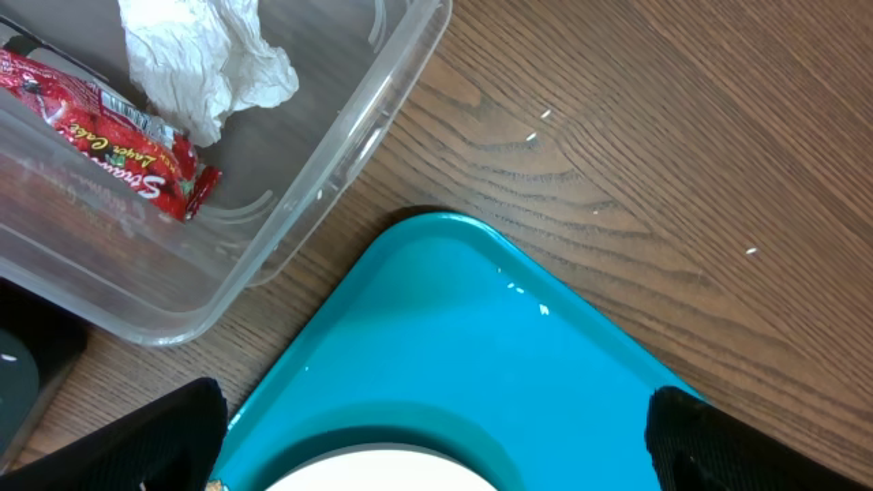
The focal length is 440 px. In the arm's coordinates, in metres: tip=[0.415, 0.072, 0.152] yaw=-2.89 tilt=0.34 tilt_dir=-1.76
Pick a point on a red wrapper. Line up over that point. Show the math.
Red wrapper: at (126, 138)
Spot straight below the gripper: (393, 267)
Gap right in the picture ≈ -0.118 m
Gap up in the picture ≈ 0.063 m
Picture right, in the arm's axes = (cos(yaw), sin(yaw)) = (cos(-2.89), sin(-2.89)) = (-0.969, -0.249)
Picture up, in the arm's axes = (-sin(yaw), cos(yaw)) = (0.249, -0.969)
Move = gap right × picture right + gap up × picture up = -0.118 × (-0.969, -0.249) + 0.063 × (0.249, -0.969) = (0.130, -0.032) m
Target = tip + move = (0.415, 0.072) + (0.130, -0.032) = (0.545, 0.040) m
Length of the move = √(0.130² + (-0.032)²) = 0.134 m
Lined up before the move (within 0.02 m)? 0.134 ≥ 0.02, so no
